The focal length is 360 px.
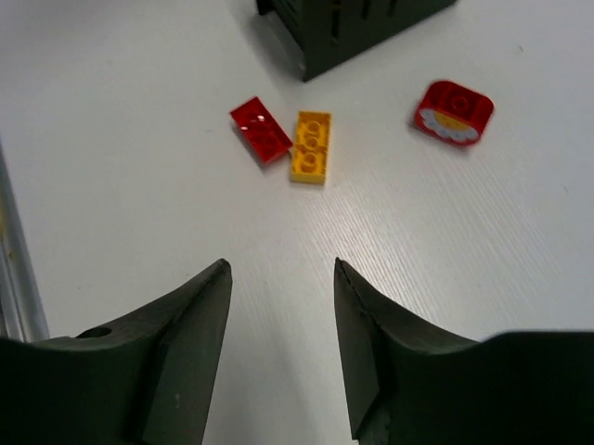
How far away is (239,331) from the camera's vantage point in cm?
31.7

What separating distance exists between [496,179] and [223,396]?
1.030 ft

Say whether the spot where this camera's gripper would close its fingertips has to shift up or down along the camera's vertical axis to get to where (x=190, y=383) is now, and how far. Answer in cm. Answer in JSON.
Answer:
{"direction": "down", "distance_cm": 2.4}

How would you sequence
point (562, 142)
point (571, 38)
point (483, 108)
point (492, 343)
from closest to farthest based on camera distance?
1. point (492, 343)
2. point (483, 108)
3. point (562, 142)
4. point (571, 38)

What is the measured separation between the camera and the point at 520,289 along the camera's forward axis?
12.34 inches

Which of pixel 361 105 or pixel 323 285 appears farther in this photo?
pixel 361 105

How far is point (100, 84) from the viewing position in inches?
15.19

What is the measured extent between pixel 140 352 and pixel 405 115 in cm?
35.2

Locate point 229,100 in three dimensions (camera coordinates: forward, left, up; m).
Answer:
(0.373, 0.070, 0.131)

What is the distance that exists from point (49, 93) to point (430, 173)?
0.406m

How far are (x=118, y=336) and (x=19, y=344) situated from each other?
3.4cm

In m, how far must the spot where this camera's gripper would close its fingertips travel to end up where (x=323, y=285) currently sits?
0.179

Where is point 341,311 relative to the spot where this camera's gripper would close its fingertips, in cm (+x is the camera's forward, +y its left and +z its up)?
(-2.5, -2.1, -1.2)

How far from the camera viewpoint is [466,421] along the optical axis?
43mm

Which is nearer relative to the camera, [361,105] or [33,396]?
[33,396]

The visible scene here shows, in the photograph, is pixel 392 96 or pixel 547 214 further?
pixel 392 96

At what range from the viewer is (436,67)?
0.371m

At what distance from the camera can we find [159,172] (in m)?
0.357

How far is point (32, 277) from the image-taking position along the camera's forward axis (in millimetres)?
345

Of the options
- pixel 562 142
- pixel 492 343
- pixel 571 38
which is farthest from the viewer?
pixel 571 38

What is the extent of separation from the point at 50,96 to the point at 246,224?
0.261 m

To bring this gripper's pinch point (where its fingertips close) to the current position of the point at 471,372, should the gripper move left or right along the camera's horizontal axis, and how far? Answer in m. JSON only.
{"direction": "right", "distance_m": 0.026}

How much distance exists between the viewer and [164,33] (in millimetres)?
398

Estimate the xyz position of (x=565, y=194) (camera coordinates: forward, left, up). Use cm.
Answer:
(33.2, -24.8, 3.1)

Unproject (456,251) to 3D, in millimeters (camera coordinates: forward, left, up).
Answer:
(324, -142, -21)

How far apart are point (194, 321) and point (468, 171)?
0.320m

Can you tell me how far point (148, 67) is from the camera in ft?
1.274
